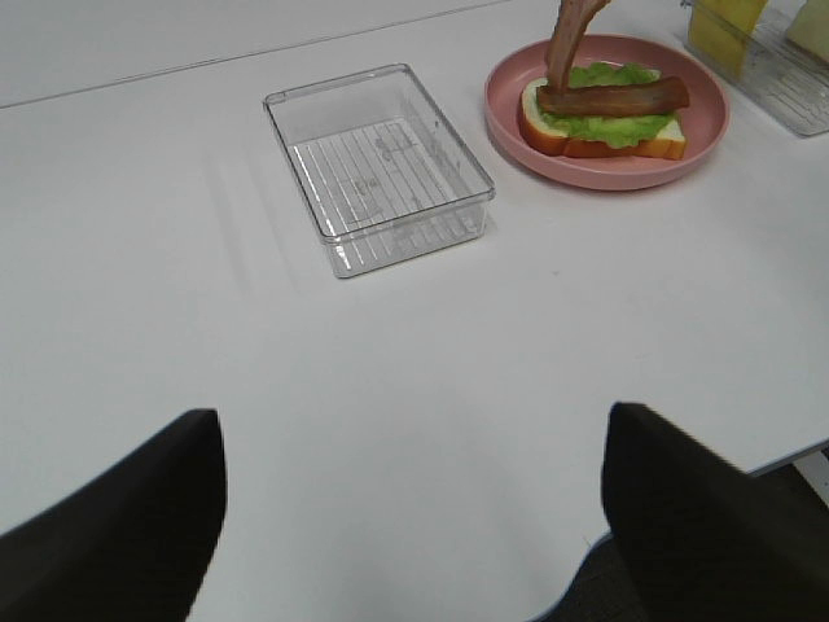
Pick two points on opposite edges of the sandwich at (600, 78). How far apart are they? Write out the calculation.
Physical span ≈ 12.4 cm
Edge pixels: (538, 78), (681, 80)
Apparent span = √((681 - 538)² + (80 - 78)²) = 143 px
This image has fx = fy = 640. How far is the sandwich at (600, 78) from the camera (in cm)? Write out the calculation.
Distance = focal length · physical span / apparent span = 640 · 12.4 / 143 = 55.5 cm
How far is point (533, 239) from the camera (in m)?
0.498
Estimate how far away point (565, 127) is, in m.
0.544
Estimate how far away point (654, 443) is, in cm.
10.0
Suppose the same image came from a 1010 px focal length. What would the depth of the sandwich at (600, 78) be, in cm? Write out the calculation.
Distance = focal length · physical span / apparent span = 1010 · 12.4 / 143 = 87.6 cm
